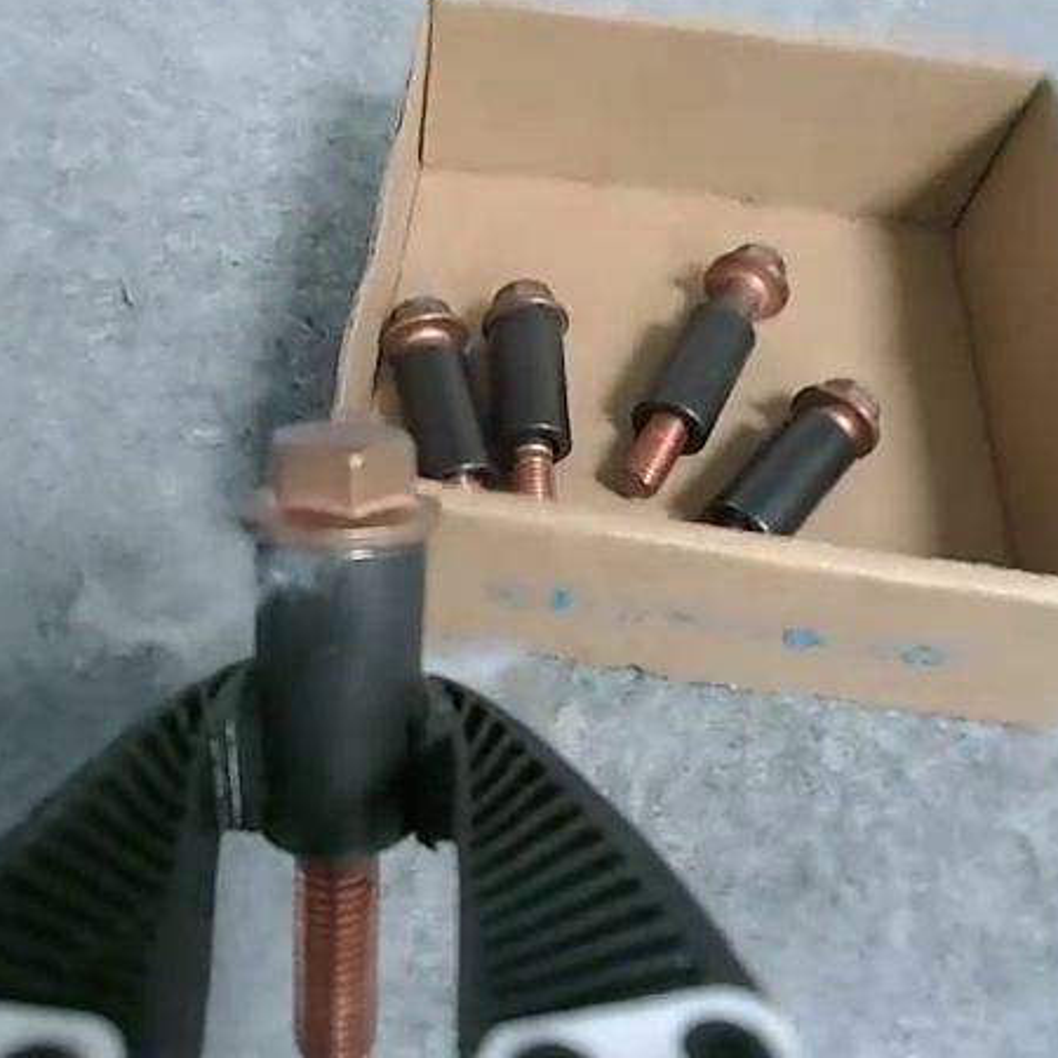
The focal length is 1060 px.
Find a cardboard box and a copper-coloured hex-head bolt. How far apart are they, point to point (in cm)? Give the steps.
Cardboard box: at (588, 153), depth ≈ 28.6 cm
Copper-coloured hex-head bolt: at (746, 280), depth ≈ 25.4 cm
Gap in the image plane ≈ 5.2 cm
Depth gap = 28.6 - 25.4 = 3.2 cm
Distance = sqrt(gap in the image plane^2 + depth gap^2) = sqrt(5.2^2 + 3.2^2) = 6.1 cm
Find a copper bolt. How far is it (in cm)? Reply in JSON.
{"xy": [332, 894], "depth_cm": 12.0}
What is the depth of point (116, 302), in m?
0.266
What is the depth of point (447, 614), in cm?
20.6
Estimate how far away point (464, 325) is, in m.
0.246
